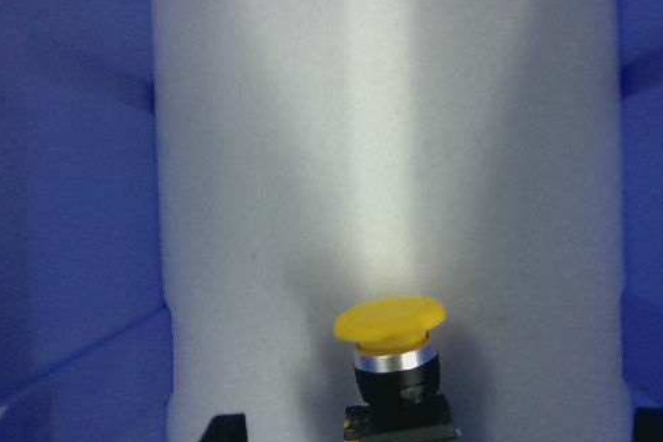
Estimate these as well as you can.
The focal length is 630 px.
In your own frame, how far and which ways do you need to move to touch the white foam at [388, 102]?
You'd move 13mm left, 84mm up and 88mm forward.

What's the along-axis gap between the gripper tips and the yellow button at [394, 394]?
51mm.

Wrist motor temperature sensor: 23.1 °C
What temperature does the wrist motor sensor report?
23.1 °C

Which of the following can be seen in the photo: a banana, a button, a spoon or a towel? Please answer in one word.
Button

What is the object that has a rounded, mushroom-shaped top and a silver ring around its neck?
A yellow push button

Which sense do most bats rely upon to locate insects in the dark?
Most insect-eating bats rely upon hearing, using the echoes of their own calls to locate prey.

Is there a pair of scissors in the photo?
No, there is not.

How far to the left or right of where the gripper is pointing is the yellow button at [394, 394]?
I'd say 10mm left.

